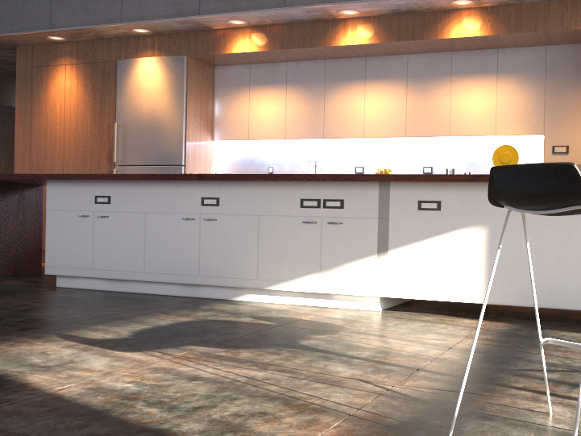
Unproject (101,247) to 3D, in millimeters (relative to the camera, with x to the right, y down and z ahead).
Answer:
(-1553, 247, 6065)

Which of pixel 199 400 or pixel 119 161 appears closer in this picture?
pixel 199 400

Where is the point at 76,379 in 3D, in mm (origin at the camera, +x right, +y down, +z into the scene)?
(-829, 633, 2874)

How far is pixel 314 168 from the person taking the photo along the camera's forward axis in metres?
8.39

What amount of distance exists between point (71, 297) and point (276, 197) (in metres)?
1.74

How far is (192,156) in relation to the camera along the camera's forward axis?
837 cm

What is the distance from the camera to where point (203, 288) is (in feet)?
18.7

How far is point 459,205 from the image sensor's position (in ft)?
15.5

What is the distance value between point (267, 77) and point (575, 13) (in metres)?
3.54

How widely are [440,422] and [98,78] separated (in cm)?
746

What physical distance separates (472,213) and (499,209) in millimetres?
179

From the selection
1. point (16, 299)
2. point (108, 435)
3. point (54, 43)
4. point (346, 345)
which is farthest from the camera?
point (54, 43)

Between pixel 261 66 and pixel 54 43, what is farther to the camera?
pixel 54 43

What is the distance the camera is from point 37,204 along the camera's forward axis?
7.66 metres

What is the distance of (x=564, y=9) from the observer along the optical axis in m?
6.40

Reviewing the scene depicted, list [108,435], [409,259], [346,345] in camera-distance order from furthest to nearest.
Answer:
1. [409,259]
2. [346,345]
3. [108,435]

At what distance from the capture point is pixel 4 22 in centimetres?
881

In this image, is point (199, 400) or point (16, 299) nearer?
point (199, 400)

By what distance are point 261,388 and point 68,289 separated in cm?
381

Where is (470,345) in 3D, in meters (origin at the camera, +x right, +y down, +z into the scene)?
(0.95, 0.67, 3.69)

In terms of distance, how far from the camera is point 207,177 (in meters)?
5.47

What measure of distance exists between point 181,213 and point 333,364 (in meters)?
2.82

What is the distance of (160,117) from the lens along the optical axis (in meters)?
8.32
